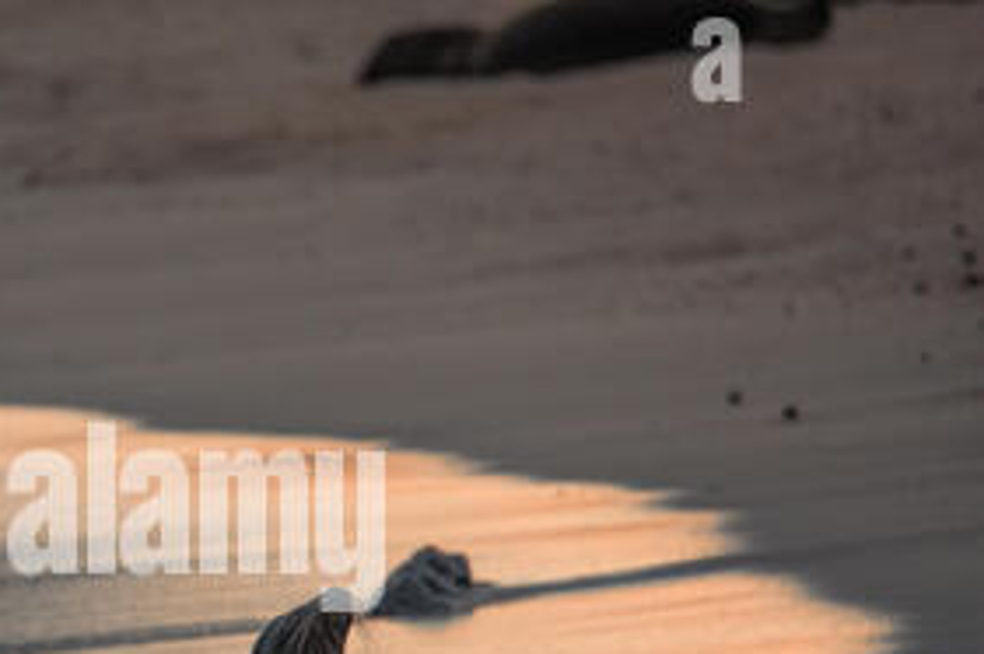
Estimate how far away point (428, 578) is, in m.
10.453
